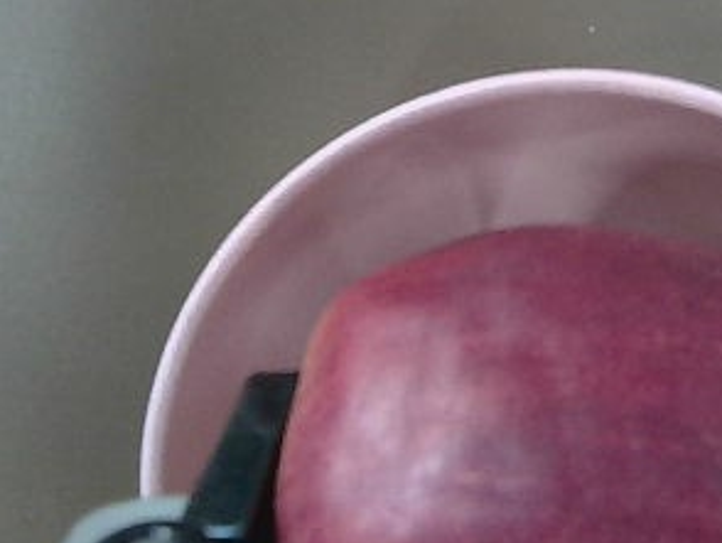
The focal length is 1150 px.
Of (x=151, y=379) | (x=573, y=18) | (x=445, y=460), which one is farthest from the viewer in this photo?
(x=151, y=379)

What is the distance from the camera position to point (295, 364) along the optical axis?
0.622 ft

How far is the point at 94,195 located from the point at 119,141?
1.1 cm

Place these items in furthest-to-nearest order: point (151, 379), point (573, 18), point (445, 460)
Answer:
1. point (151, 379)
2. point (573, 18)
3. point (445, 460)

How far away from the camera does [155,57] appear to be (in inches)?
8.20

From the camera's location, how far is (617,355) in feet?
0.397

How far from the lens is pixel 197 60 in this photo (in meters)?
0.208

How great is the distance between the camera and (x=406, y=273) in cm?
13.8

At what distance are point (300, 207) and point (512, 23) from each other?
6.3cm

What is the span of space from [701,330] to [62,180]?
0.431ft

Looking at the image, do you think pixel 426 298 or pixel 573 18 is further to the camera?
pixel 573 18

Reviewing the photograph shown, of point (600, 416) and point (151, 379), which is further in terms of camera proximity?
point (151, 379)

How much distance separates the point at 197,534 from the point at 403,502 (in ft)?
0.065

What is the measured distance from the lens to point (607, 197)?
0.653ft

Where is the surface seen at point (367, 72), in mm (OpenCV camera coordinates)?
(1, -36, 206)

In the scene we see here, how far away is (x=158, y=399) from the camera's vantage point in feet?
0.543

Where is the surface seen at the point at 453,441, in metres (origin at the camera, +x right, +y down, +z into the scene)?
(0.009, 0.017, 0.117)

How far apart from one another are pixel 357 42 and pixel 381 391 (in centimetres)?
9.7

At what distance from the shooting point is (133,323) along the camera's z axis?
222mm

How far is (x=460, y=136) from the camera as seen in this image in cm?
17.8

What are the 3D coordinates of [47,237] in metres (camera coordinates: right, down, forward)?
(-0.057, -0.007, 0.219)

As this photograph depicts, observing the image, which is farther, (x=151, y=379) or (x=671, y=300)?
(x=151, y=379)
